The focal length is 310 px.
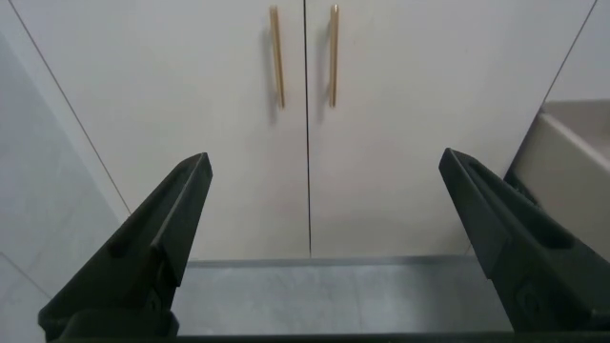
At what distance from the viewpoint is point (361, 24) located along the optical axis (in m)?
0.45

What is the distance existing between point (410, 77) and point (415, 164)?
191 millimetres

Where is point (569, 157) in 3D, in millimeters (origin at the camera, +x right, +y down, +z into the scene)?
(444, -33, 504)

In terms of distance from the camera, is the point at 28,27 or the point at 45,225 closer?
the point at 28,27

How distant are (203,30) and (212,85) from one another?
3.41 inches

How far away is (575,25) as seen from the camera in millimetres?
452

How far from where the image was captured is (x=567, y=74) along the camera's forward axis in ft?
1.65

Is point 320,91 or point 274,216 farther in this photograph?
point 274,216

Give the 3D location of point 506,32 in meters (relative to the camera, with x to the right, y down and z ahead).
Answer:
(0.307, -0.219, 0.458)

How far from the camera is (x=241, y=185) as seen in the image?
65.1cm

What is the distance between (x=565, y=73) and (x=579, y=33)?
2.53 inches

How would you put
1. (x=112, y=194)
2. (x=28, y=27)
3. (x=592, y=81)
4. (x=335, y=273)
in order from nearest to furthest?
(x=28, y=27), (x=592, y=81), (x=112, y=194), (x=335, y=273)

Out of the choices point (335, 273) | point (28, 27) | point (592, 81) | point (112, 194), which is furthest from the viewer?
point (335, 273)

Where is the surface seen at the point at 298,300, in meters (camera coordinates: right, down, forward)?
(-0.015, 0.337, 0.835)

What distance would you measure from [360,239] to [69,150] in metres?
0.66

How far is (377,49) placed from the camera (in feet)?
1.55

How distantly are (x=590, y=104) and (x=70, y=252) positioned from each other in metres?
1.00

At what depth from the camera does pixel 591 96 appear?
532 mm

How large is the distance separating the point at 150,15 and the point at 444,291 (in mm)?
919

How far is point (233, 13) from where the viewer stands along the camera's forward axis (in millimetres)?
433

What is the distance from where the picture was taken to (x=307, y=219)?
0.73 meters

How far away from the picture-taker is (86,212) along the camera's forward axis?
61.1cm
